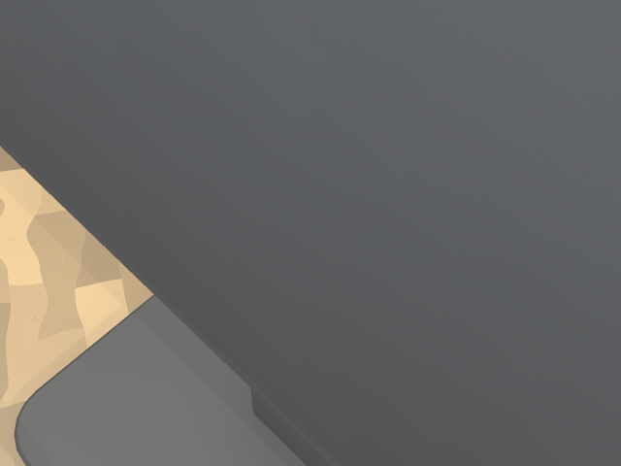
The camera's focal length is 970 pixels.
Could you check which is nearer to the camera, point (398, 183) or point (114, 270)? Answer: Point (398, 183) is closer to the camera.
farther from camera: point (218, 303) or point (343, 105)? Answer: That would be point (218, 303).
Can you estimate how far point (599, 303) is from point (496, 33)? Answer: Best guess: 5.4 centimeters.
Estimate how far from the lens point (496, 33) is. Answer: 14.5 centimeters, roughly.
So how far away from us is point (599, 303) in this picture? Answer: Approximately 16.9 centimeters.
